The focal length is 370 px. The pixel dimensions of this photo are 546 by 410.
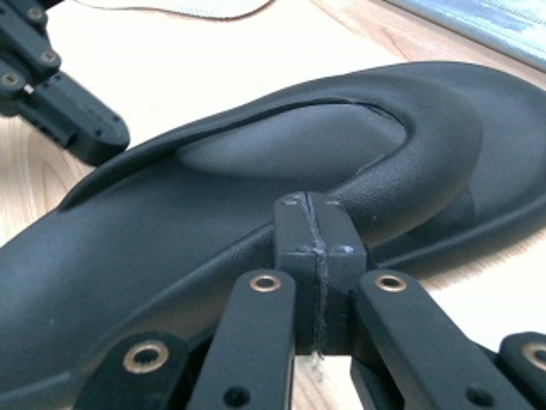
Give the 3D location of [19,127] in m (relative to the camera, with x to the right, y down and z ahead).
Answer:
(-0.183, -0.056, 0.268)

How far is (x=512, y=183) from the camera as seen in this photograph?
0.15m

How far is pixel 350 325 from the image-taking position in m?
0.08

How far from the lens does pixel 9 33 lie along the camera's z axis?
15.3cm

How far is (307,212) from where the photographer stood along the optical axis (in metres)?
0.09

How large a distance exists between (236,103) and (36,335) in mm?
158

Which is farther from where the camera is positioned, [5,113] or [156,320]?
[5,113]

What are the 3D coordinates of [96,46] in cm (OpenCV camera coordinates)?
(-14.5, -13.0, 30.4)

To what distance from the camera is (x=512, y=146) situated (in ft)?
0.52

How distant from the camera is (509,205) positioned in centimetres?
14.5

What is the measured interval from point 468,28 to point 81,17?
32.2 centimetres

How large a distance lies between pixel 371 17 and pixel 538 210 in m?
0.17

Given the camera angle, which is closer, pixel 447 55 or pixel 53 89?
pixel 53 89

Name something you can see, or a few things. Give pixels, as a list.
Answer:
- strap (437, 142)

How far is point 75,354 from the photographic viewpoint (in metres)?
0.13

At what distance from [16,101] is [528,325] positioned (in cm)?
21.2

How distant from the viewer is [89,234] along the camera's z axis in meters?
0.17

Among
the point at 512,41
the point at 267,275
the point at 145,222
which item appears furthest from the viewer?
the point at 512,41
